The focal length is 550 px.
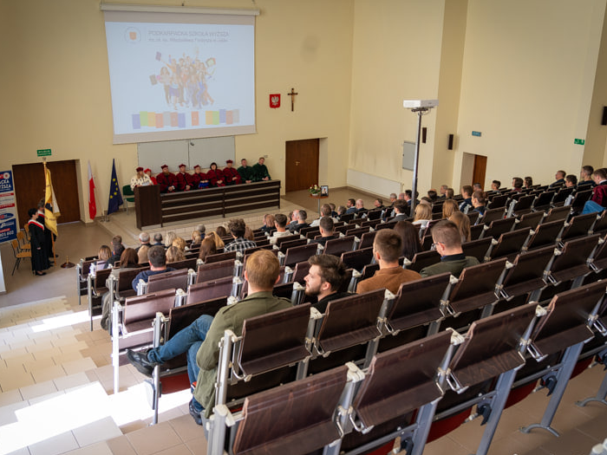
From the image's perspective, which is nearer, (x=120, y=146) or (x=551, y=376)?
(x=551, y=376)

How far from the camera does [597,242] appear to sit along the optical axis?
4453 millimetres

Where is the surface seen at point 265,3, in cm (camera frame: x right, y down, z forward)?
(-103, -607, 1497)

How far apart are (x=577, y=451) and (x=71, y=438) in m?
3.53

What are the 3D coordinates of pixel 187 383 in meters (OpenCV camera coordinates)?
(-0.85, 1.15, 4.01)

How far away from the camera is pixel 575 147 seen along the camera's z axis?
11570 millimetres

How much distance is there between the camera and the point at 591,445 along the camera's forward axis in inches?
127

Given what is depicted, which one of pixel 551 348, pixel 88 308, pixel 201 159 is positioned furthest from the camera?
pixel 201 159

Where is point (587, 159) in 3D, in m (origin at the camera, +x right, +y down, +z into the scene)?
(5.75, -1.39, 11.35)

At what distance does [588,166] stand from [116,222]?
34.1ft

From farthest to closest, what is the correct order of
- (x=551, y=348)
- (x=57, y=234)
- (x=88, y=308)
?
(x=57, y=234) → (x=88, y=308) → (x=551, y=348)

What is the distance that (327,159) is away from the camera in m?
17.2

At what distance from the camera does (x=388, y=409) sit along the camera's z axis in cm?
245

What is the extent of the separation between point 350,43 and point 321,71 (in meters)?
1.28

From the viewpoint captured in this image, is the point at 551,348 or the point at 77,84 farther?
the point at 77,84

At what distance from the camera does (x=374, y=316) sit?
3.39 meters

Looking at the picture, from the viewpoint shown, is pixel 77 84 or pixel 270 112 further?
pixel 270 112

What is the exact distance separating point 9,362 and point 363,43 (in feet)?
43.3

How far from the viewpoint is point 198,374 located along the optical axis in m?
3.26

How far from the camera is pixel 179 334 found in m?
3.58

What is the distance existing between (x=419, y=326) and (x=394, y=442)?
1.04m

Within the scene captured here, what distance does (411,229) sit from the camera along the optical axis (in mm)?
5039

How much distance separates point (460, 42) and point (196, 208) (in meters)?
7.82
